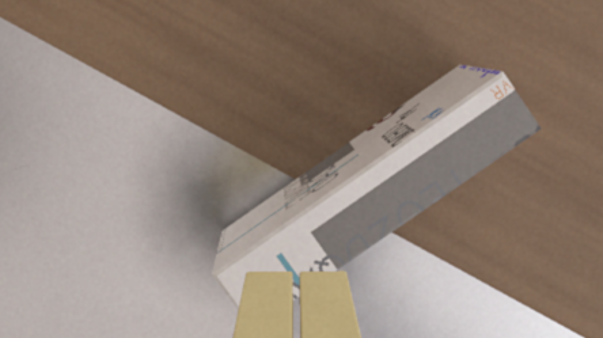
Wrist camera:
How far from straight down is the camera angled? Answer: 9°
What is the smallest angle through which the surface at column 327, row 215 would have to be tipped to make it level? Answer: 0°
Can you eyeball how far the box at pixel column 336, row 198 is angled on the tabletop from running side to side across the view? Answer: 35°
